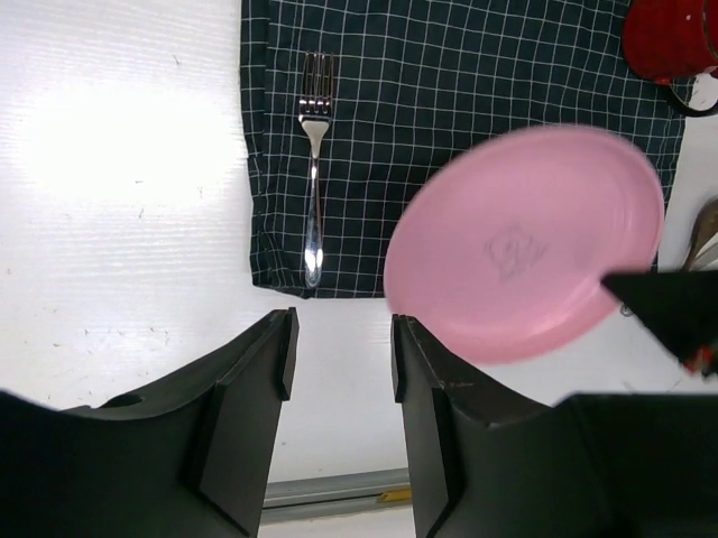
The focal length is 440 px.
The scene depth at the metal fork at <314, 168> is 14 inches.
The camera sees pixel <467, 283> at a depth of 13 inches.
Of pixel <434, 501> and pixel <154, 157>, the camera is closer to pixel <434, 501>.
